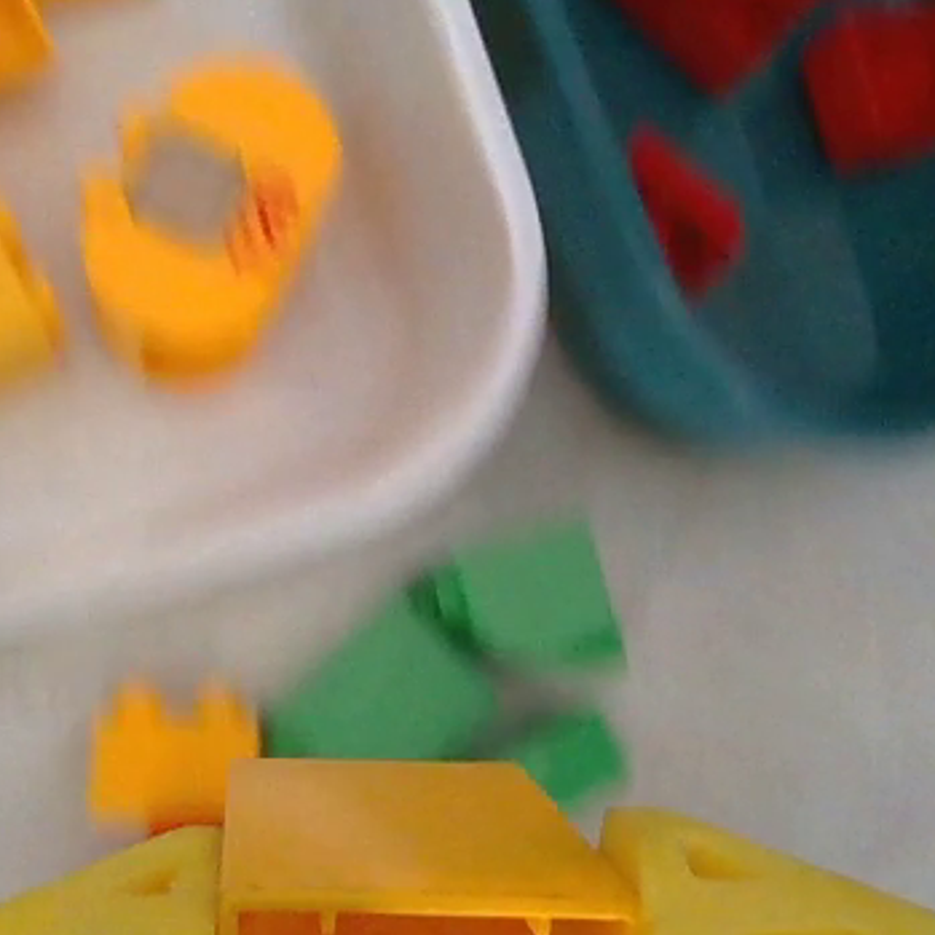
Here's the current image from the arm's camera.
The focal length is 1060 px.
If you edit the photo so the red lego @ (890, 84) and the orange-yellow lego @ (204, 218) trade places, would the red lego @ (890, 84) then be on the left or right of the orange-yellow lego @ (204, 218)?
Left.
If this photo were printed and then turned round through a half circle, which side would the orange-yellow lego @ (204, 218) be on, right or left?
Right.
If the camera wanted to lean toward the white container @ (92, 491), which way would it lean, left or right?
Left.
